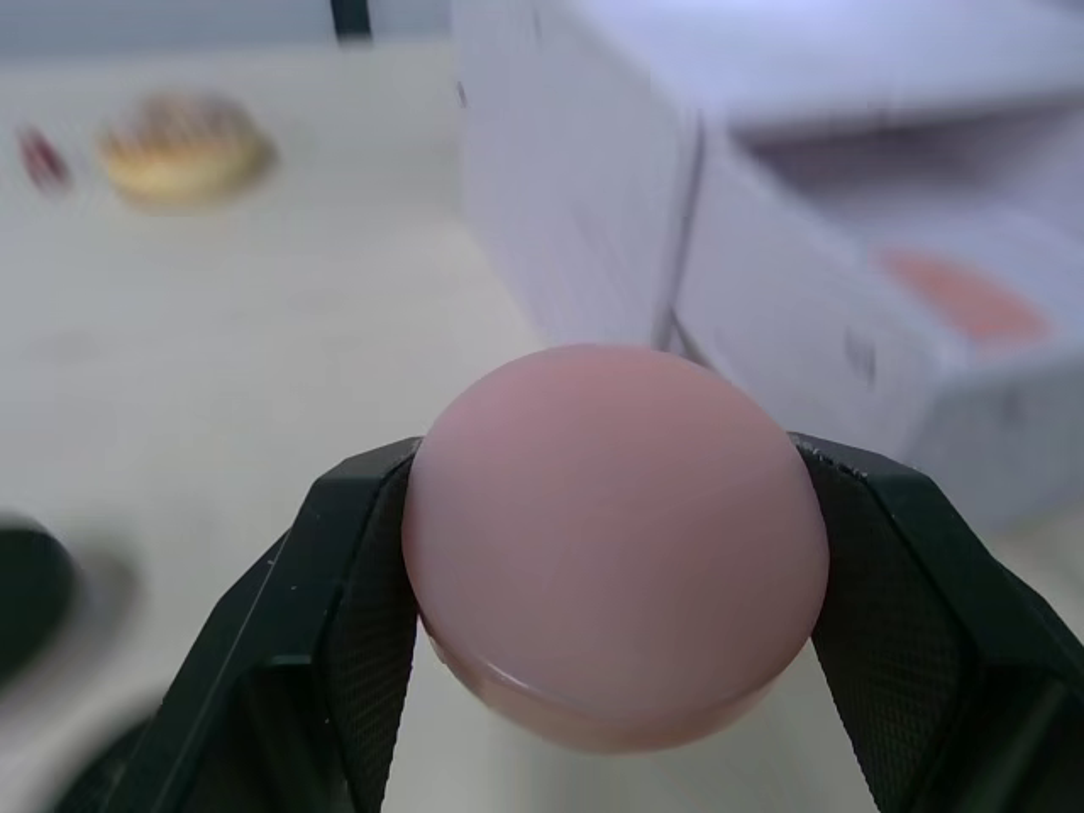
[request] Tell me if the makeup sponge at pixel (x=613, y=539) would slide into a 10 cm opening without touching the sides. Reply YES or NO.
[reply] YES
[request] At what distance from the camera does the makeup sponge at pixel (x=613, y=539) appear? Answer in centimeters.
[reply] 7.8
